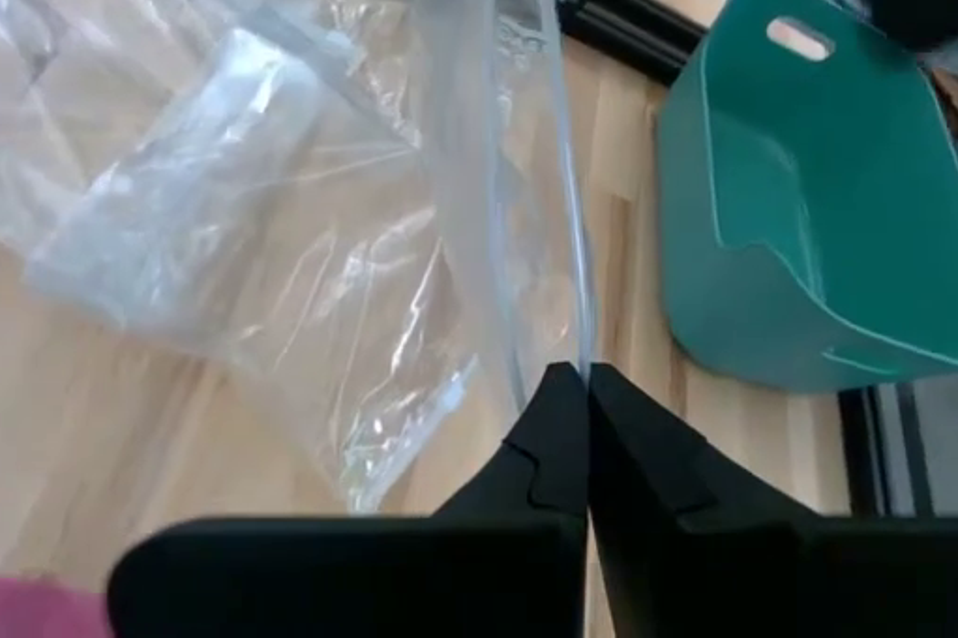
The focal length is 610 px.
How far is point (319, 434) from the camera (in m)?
0.264
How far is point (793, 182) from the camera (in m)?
0.536
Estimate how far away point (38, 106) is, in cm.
26.5
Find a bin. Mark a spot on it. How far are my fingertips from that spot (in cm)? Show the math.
Where the fingertips would meet: pixel (582, 403), depth ≈ 10.9 cm
Bin: pixel (867, 244), depth ≈ 46.8 cm
Ahead = object depth - fingertip depth = 46.8 - 10.9 = 35.9 cm
Right of the fingertips ≈ 25.5 cm
Down from the fingertips ≈ -6.1 cm
Straight-line distance = sqrt(ahead^2 + right^2 + down^2) = sqrt(35.9^2 + 25.5^2 + (-6.1)^2) = 44.5 cm
